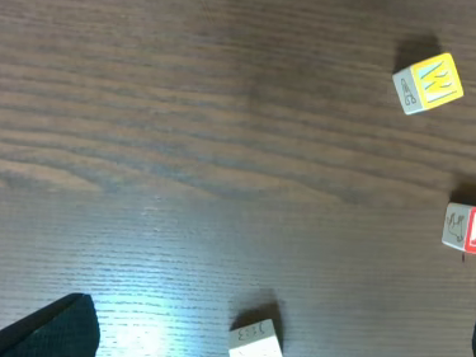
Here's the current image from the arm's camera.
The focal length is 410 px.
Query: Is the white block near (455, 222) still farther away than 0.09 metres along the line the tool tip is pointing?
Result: yes
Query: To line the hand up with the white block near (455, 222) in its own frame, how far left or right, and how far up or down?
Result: Move 4.7 inches to the right and 3.3 inches down.
